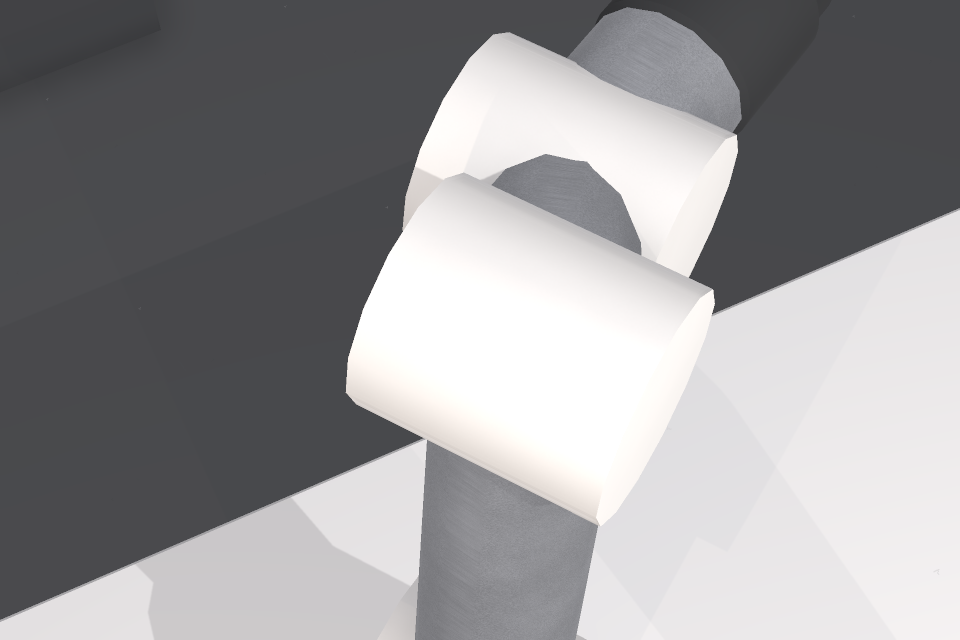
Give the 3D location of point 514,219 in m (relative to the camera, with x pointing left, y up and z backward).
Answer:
(-0.012, 0.035, -0.792)

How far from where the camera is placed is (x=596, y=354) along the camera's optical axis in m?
0.761

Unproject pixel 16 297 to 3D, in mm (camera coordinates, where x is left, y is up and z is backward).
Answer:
(424, 21, -2089)

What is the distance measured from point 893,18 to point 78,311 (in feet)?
2.709

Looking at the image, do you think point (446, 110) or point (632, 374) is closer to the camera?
point (632, 374)

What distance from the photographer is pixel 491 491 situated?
833 mm

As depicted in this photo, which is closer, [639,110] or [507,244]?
[507,244]

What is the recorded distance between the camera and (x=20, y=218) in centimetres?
212.5

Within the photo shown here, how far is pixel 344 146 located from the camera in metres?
2.153

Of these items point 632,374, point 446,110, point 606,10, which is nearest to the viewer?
point 632,374

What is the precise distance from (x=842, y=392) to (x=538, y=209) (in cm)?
52.3

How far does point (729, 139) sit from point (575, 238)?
0.348 feet

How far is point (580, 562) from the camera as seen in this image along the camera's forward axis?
90.6 cm

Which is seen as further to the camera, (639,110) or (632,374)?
(639,110)

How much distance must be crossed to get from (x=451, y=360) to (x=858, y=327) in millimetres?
583

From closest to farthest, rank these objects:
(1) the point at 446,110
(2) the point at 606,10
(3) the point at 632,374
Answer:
(3) the point at 632,374
(1) the point at 446,110
(2) the point at 606,10

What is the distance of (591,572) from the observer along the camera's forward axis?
1249mm

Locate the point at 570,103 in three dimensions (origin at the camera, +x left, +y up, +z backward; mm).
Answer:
(-34, 81, -858)

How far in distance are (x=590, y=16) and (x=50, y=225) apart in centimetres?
55.4

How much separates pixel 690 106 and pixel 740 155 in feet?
4.163

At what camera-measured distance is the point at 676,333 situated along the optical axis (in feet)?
2.515

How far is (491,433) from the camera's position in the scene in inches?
30.69

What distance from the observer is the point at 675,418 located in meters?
1.288
